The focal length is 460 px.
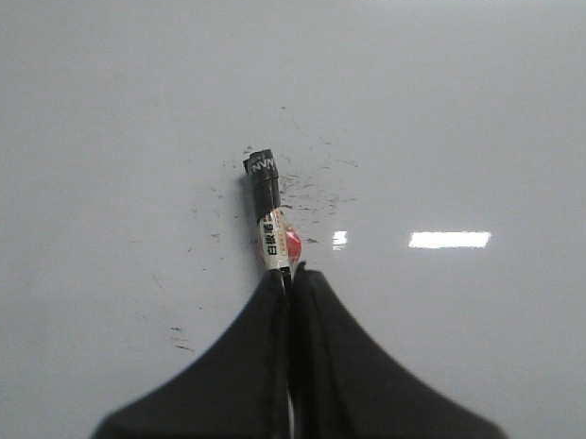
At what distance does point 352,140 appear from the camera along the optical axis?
0.34m

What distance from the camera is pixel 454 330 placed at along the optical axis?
32.2cm

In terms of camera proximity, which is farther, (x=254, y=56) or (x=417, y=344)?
(x=254, y=56)

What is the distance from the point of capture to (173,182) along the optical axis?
0.34m

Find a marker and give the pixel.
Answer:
(272,221)

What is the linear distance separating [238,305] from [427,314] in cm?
13.1

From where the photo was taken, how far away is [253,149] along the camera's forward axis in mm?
337

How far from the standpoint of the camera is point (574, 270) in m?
0.33

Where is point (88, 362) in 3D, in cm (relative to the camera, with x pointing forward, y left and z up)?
(32.4, 14.0, -9.7)

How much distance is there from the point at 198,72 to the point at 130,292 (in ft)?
0.55

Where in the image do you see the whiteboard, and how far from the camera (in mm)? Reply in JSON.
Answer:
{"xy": [106, 107], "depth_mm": 342}

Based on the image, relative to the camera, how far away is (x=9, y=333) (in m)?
0.33

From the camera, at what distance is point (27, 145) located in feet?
1.11

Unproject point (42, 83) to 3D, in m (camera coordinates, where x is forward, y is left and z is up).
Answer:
(0.344, 0.187, 0.101)

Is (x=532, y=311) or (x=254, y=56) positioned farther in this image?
(x=254, y=56)

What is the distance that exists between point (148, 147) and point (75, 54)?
93 mm

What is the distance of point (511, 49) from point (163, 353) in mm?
334

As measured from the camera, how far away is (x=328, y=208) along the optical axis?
333mm
